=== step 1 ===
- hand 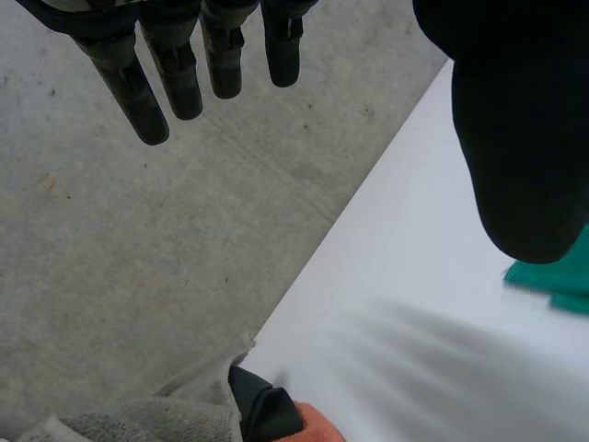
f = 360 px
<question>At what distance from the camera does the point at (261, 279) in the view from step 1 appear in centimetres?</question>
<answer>64.0 cm</answer>
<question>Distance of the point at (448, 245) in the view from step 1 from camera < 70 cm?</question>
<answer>yes</answer>
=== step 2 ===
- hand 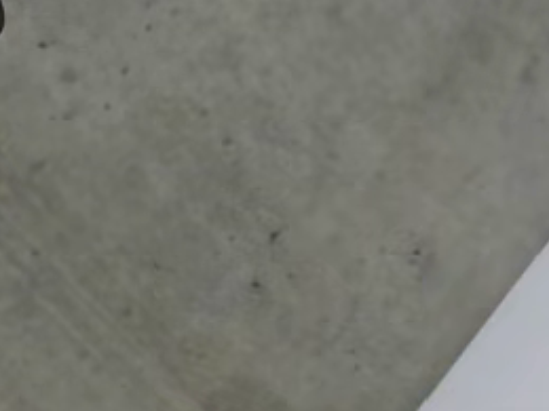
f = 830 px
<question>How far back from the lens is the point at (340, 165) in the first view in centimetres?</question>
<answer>69.1 cm</answer>
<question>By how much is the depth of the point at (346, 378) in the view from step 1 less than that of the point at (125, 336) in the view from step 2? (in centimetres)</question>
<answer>21.8 cm</answer>
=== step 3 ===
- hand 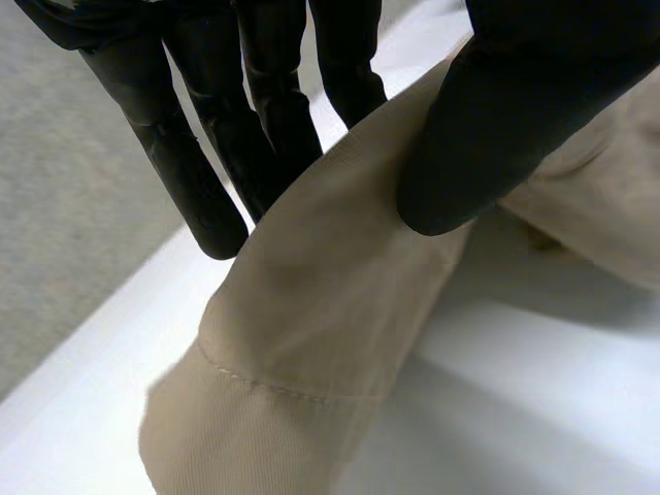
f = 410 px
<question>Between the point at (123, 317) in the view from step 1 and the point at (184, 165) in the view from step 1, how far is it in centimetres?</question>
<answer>26.3 cm</answer>
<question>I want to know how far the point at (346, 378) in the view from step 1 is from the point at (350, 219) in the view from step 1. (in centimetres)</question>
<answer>32.4 cm</answer>
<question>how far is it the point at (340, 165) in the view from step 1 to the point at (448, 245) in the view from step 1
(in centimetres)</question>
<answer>37.3 cm</answer>
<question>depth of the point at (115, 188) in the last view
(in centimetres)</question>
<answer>63.5 cm</answer>
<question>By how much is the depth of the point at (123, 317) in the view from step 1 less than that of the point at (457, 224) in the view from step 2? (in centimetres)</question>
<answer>9.3 cm</answer>
